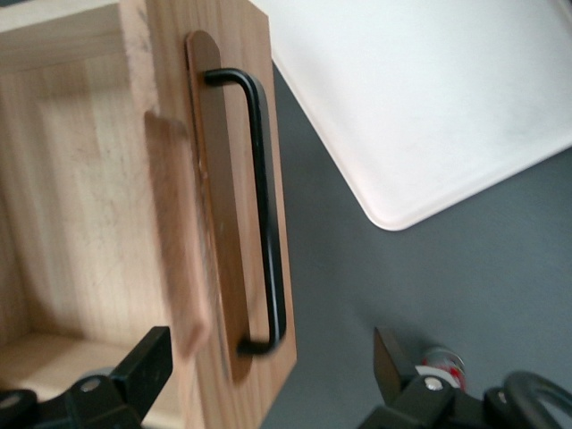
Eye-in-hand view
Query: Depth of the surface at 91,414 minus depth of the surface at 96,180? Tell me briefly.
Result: Estimated -20.0 cm.
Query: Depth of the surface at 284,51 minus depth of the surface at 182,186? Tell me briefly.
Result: Estimated 27.5 cm.
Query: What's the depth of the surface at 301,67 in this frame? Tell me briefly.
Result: 42.6 cm or so.
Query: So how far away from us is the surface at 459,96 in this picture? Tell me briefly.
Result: Maybe 37.5 cm.
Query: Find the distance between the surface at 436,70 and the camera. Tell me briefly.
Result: 37.7 cm from the camera.
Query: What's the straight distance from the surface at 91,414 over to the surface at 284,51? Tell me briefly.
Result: Roughly 43.0 cm.
